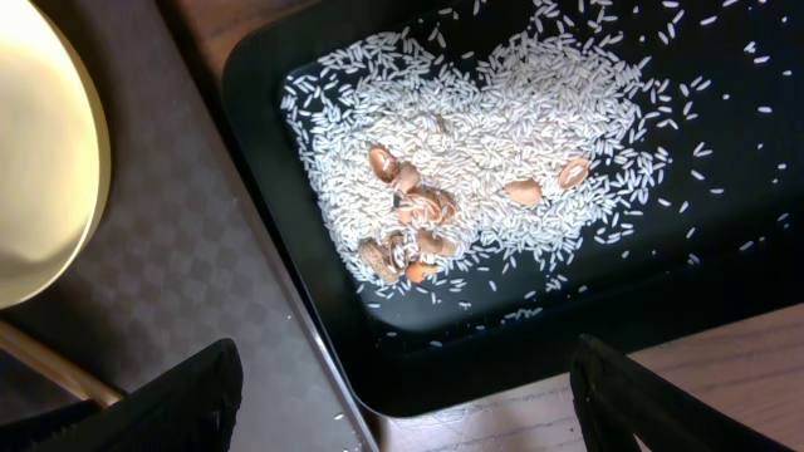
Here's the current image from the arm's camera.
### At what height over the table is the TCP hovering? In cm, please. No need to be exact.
13 centimeters.

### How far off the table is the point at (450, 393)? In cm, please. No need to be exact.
3 centimeters.

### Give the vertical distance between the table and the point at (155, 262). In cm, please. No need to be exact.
0 centimeters.

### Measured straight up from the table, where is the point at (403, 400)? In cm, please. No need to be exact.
3 centimeters.

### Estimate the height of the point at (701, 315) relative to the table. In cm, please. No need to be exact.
3 centimeters.

